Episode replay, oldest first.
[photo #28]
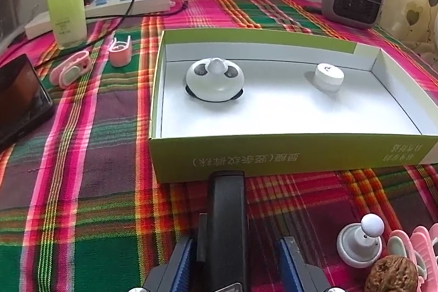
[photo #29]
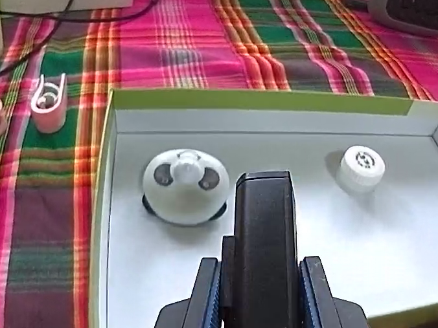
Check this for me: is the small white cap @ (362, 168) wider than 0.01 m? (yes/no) yes
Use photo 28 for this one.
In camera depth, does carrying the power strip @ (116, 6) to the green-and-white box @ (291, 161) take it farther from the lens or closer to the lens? closer
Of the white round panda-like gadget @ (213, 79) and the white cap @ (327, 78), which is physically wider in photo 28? the white round panda-like gadget
